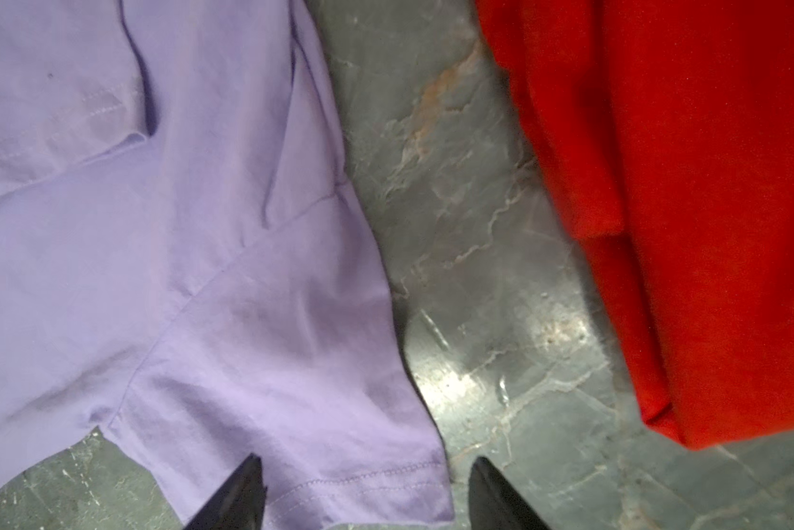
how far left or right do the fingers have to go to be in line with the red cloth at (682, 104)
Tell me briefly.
Probably 0.066 m right.
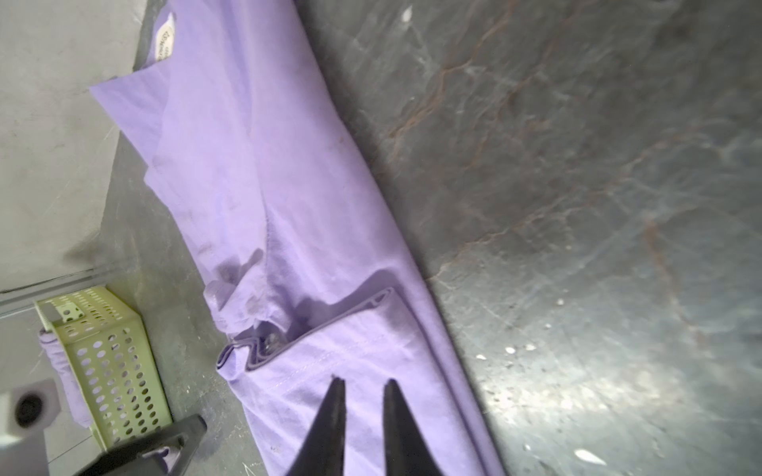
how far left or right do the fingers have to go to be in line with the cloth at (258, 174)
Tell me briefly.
Probably 0.057 m left.
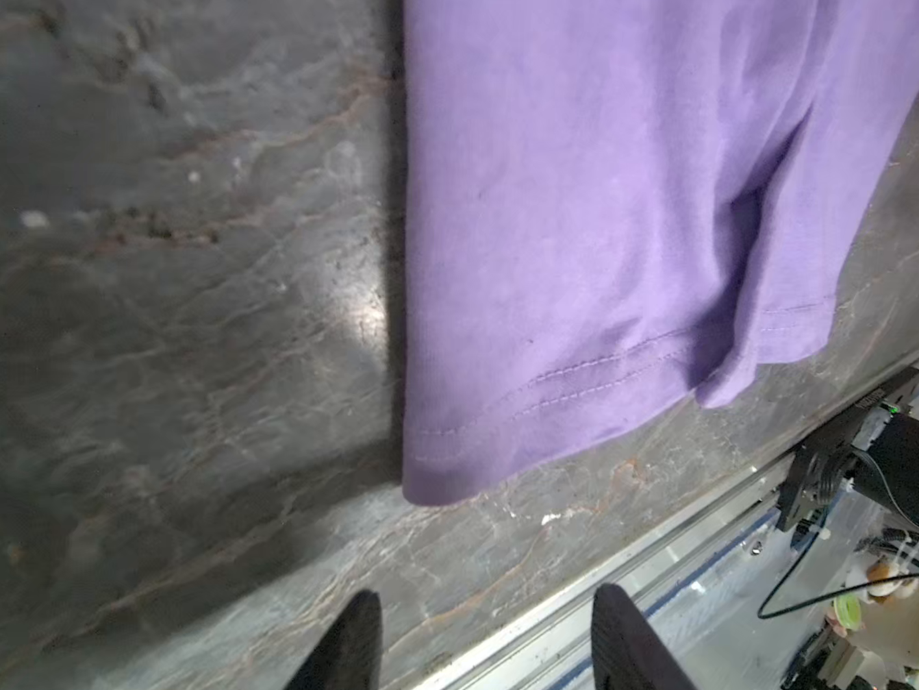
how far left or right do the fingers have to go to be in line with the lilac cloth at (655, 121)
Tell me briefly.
Probably 0.036 m right.
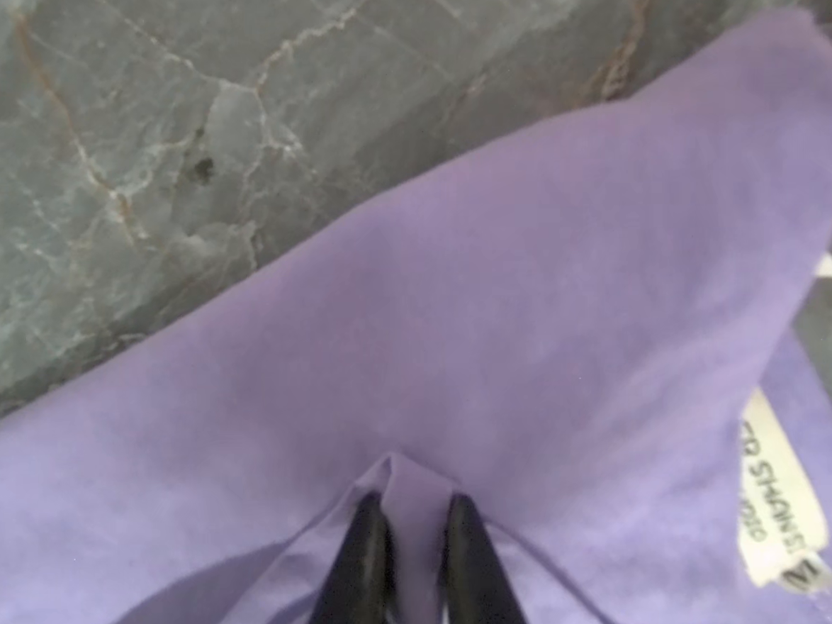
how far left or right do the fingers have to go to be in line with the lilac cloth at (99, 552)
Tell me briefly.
Probably 0.061 m left.
